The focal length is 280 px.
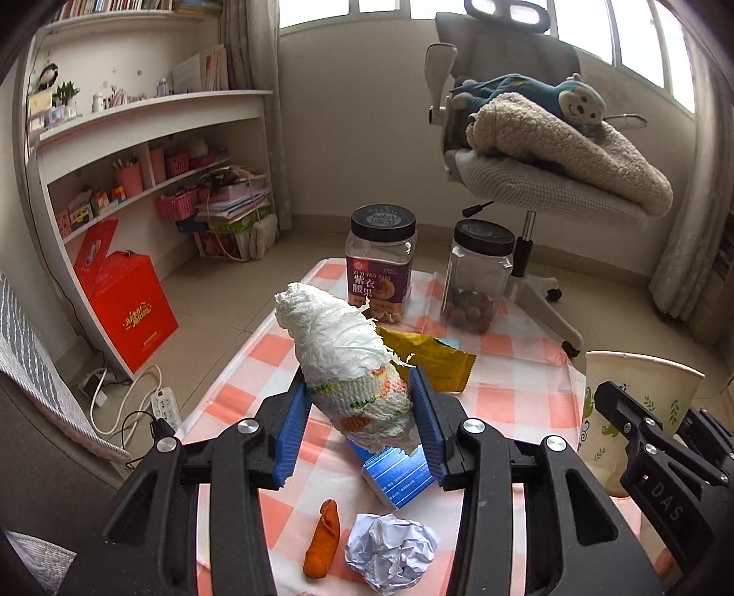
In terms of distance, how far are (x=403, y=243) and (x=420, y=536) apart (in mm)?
342

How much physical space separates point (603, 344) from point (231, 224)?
150.8 cm

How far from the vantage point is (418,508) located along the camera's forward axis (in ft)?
0.751

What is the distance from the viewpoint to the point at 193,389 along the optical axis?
2.127ft

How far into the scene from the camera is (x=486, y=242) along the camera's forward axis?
0.349 metres

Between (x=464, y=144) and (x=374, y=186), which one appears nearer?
(x=464, y=144)

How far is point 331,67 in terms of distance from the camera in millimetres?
904

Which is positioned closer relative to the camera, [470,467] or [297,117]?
[470,467]

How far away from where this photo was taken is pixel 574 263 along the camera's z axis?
109.0cm

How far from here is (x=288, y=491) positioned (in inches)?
9.61

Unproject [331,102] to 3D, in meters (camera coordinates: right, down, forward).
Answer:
(-0.129, -0.879, 1.007)

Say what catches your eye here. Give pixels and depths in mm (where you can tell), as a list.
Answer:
- yellow packet [431, 358]: 330 mm
- blue carton [397, 472]: 224 mm
- crumpled white paper ball [390, 555]
- orange peel [324, 546]

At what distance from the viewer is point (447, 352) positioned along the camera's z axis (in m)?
0.327

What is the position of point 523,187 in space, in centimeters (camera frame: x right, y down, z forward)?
(26.0, -18.7, 37.3)

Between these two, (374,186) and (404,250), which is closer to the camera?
(404,250)

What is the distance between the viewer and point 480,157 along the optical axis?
0.443 meters

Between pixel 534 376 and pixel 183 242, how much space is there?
1.500 metres

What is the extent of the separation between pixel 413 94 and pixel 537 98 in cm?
70.5
